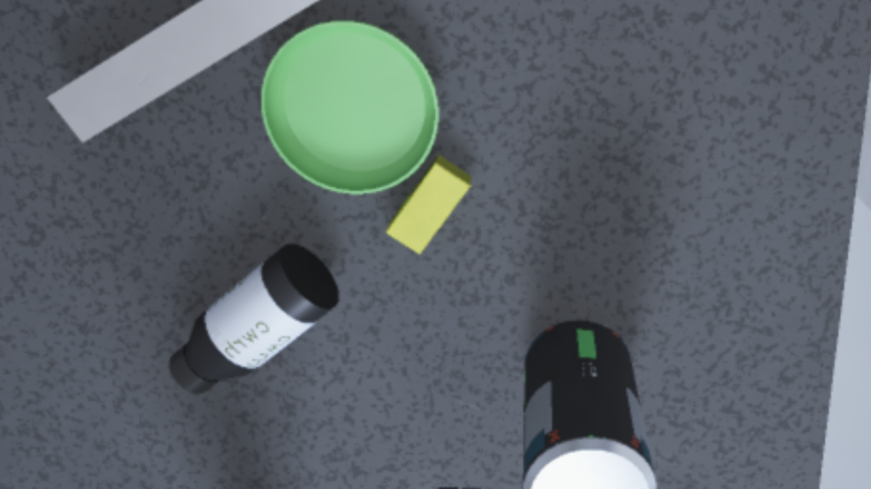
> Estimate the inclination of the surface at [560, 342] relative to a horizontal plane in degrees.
Roughly 90 degrees.
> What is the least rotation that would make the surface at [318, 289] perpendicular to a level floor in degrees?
Roughly 0 degrees.
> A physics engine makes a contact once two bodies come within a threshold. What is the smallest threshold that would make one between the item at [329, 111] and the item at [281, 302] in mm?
Roughly 42 millimeters.
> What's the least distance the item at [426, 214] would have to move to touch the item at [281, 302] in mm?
Roughly 48 millimeters.
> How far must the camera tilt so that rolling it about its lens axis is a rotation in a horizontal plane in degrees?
Roughly 25 degrees.
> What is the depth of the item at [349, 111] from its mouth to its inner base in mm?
Roughly 13 millimeters.
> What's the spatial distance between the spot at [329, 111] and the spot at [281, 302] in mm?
Roughly 108 millimeters.
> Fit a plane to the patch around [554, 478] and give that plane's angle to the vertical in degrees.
Roughly 90 degrees.
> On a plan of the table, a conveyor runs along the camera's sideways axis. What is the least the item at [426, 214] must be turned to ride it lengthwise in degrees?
Roughly 57 degrees.
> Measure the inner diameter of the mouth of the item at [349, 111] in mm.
Roughly 91 millimeters.
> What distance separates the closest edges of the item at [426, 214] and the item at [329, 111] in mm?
Roughly 6 millimeters.
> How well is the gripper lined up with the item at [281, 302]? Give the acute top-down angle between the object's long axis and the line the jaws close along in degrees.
Roughly 41 degrees.
